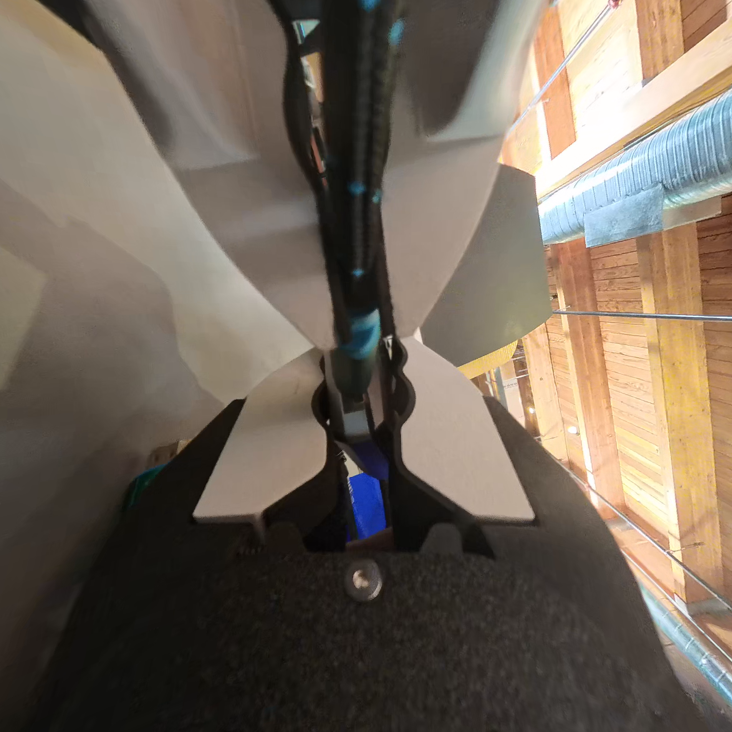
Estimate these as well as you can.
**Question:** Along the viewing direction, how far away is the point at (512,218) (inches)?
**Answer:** 21.4 inches, roughly.

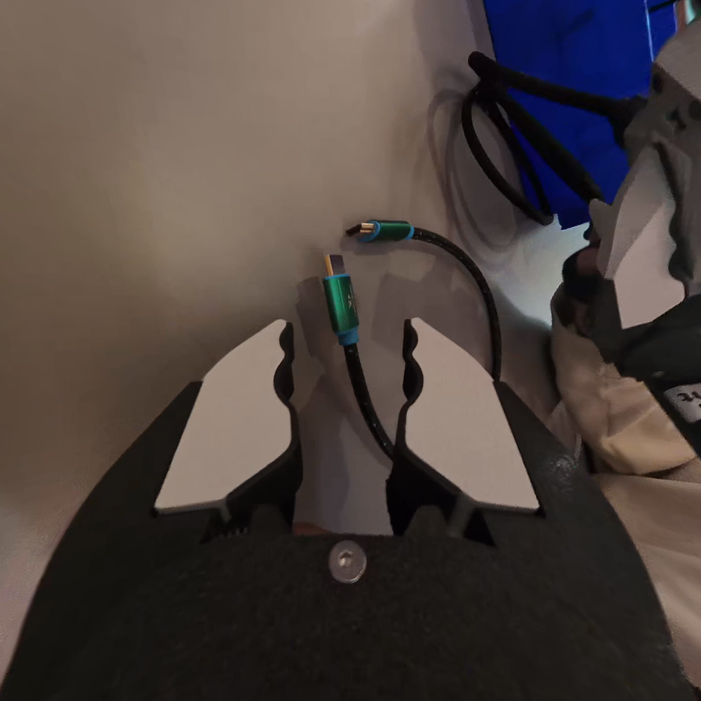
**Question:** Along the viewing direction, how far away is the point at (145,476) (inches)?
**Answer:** 2.6 inches, roughly.

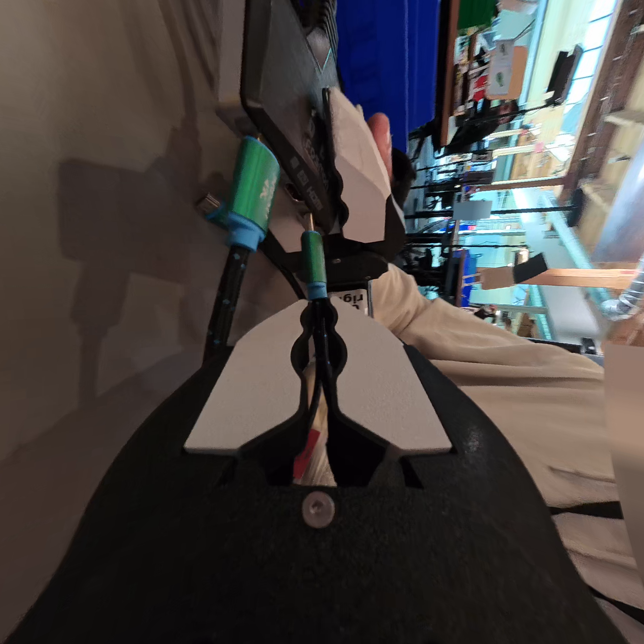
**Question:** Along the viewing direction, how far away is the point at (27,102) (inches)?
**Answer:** 4.1 inches, roughly.

